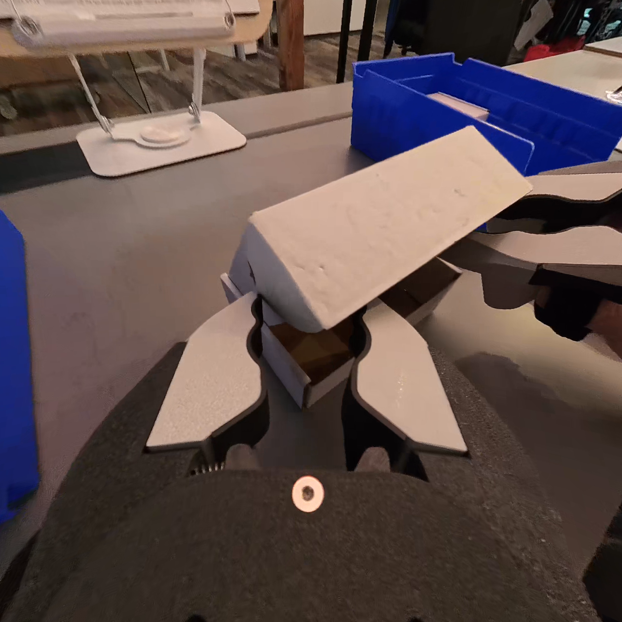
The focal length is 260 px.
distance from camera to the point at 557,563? 45 millimetres
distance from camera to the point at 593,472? 177 millimetres
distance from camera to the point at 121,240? 282 millimetres
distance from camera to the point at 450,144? 137 millimetres
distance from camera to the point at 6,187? 324 millimetres
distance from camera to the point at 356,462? 172 millimetres
